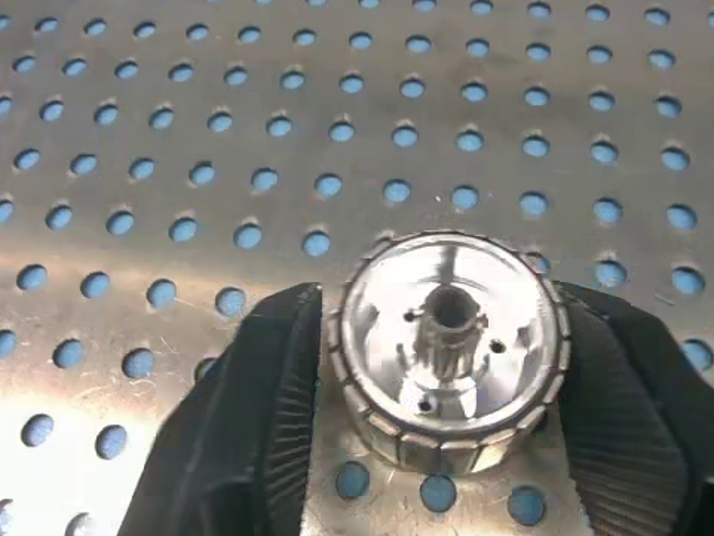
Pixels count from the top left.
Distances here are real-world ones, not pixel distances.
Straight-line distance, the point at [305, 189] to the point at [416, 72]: 4.6 centimetres.
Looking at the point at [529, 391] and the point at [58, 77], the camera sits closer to the point at [529, 391].
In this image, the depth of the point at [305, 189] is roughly 13.9 centimetres.
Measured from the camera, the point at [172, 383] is 12.0 centimetres away.
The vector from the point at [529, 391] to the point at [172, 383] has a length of 7.0 centimetres.
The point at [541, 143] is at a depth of 14.2 centimetres.
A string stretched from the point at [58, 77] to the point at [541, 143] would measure 13.1 centimetres.
